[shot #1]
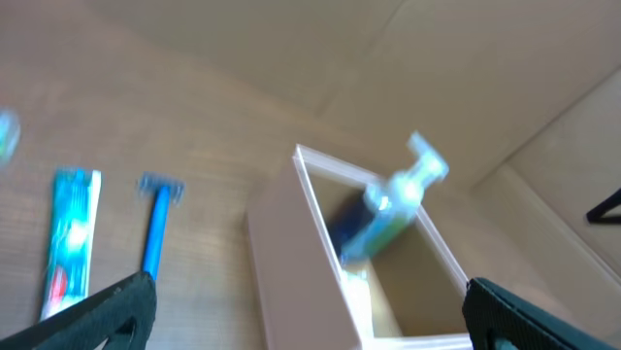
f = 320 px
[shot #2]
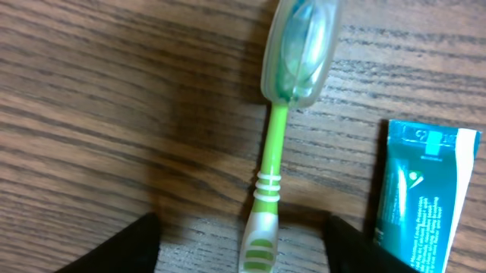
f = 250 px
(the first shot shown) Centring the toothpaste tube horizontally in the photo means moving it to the right.
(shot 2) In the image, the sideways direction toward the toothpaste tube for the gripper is right.
